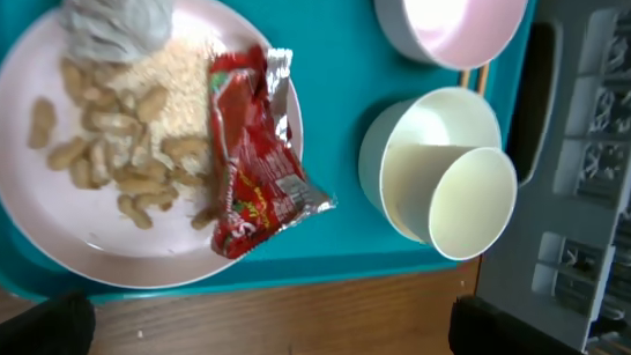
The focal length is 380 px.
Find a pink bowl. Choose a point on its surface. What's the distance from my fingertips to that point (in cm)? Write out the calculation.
Where the fingertips would meet: pixel (269, 308), depth ≈ 9.5 cm
Pink bowl: pixel (451, 7), depth ≈ 30.4 cm
Forward = object depth - fingertip depth = 30.4 - 9.5 = 20.9 cm
Right of the fingertips ≈ 14.6 cm
Down from the fingertips ≈ -17.1 cm
Distance = sqrt(forward^2 + right^2 + down^2) = sqrt(20.9^2 + 14.6^2 + (-17.1)^2) = 30.7 cm
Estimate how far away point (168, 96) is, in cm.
23.1
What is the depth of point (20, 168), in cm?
21.5
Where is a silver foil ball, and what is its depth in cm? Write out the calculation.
Pixel: (111, 19)
Edge pixels: (64, 15), (171, 15)
Size in pixels = 171 - 64 = 107 px
Physical size ≈ 5.3 cm
Depth = focal length * physical size / size in pixels = 380 * 5.3 / 107 = 18.8 cm
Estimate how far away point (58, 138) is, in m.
0.221
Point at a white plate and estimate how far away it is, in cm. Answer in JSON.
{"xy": [46, 212], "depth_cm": 22.5}
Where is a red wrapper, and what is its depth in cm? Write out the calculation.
Pixel: (254, 153)
Edge pixels: (224, 55), (275, 234)
Size in pixels = sqrt((275 - 224)^2 + (234 - 55)^2) = 186 px
Physical size ≈ 11.5 cm
Depth = focal length * physical size / size in pixels = 380 * 11.5 / 186 = 23.5 cm
